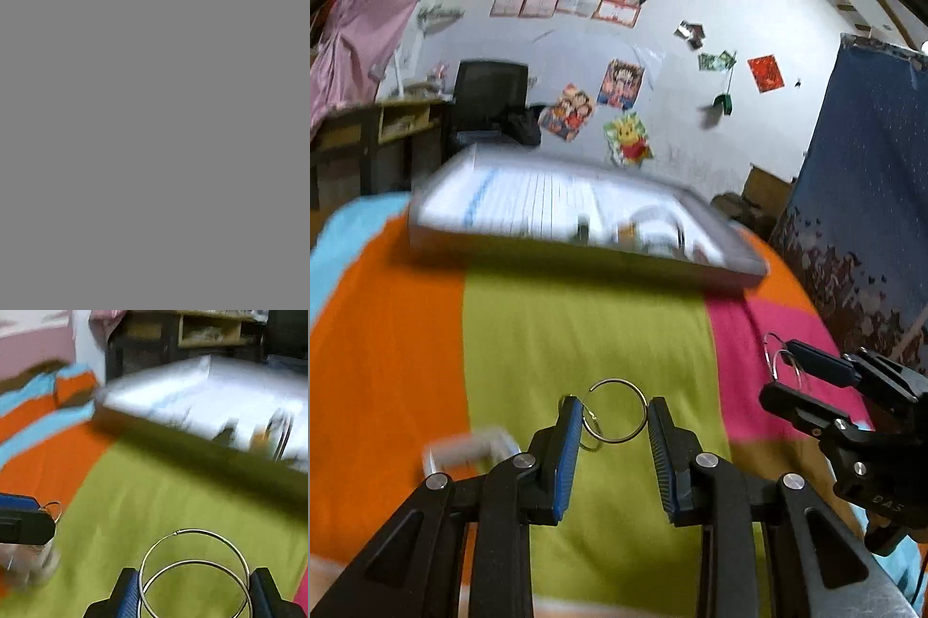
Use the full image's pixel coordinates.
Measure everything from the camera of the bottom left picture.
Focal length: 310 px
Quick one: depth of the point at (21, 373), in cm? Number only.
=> 103.9
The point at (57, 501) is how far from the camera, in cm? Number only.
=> 30.9
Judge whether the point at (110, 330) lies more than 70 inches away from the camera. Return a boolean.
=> false
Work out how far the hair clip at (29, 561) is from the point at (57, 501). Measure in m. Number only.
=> 0.079
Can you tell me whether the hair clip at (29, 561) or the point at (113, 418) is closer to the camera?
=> hair clip at (29, 561)
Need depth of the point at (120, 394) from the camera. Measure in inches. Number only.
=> 15.6
